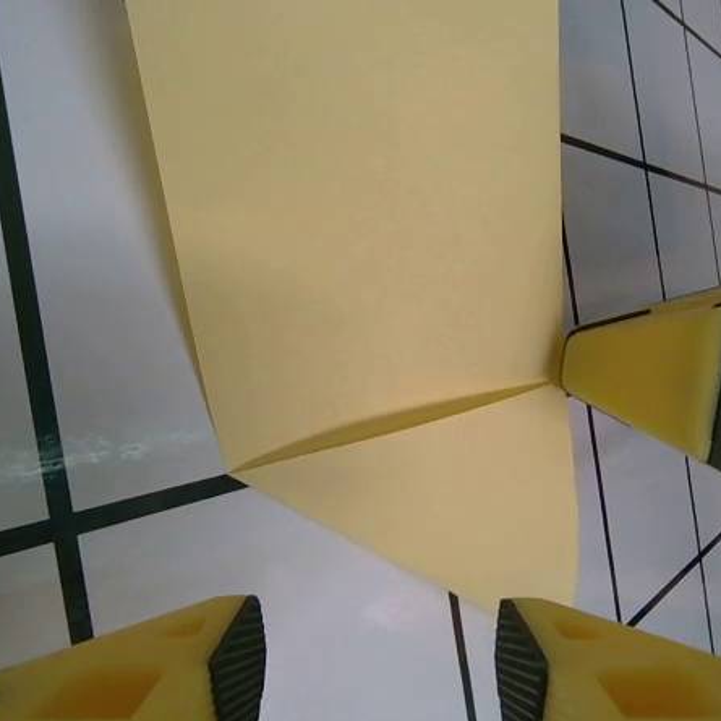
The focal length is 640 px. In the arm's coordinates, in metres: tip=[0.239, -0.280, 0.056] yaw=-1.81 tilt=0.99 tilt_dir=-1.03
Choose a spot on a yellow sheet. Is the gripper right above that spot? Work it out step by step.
Yellow sheet: at (358, 153)
Going straight down, the gripper lands at: (200, 592)
Error right in the picture: about 0.020 m
Error up in the picture: about 0.094 m
Picture right, in the arm's axes = (cos(yaw), sin(yaw)) = (cos(-1.81), sin(-1.81)) = (-0.237, -0.972)
Picture up, in the arm's axes = (-sin(yaw), cos(yaw)) = (0.972, -0.237)
Move = error right * picture right + error up * picture up = 0.020 * (-0.237, -0.972) + 0.094 * (0.972, -0.237) = (0.087, -0.042) m
Goal = tip + move = (0.239, -0.280) + (0.087, -0.042) = (0.326, -0.322) m
Distance to move = sqrt(0.087^2 + (-0.042)^2) = 0.097 m
Lined up (within 0.02 m)? 0.097 >= 0.02, so no
